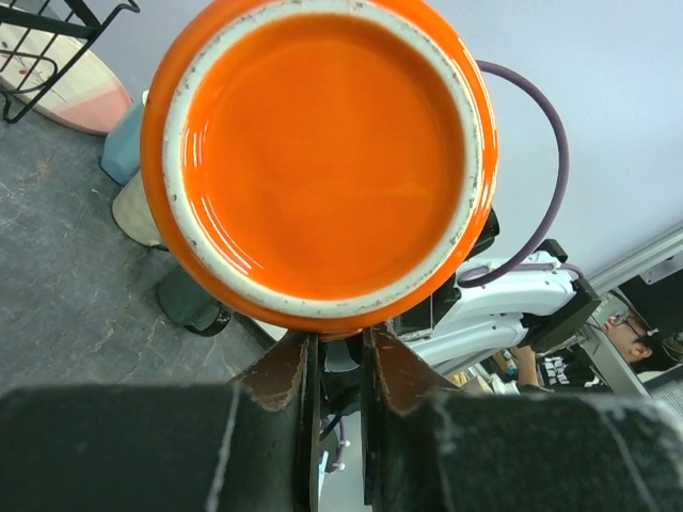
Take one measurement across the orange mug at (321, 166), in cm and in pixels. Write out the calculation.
True size ~ 7.9 cm
Opposite edges: (142, 166), (496, 166)
Size in pixels = 496 - 142 = 354 px
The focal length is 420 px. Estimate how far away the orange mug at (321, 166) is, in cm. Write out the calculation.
Distance from the camera = focal length * true size / size in pixels = 420 * 7.9 / 354 = 9.4 cm
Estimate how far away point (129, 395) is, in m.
0.034
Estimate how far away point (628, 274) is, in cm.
74.1
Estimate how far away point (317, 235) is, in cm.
9.9
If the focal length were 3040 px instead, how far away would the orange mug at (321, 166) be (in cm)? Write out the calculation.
Distance from the camera = focal length * true size / size in pixels = 3040 * 7.9 / 354 = 67.8 cm
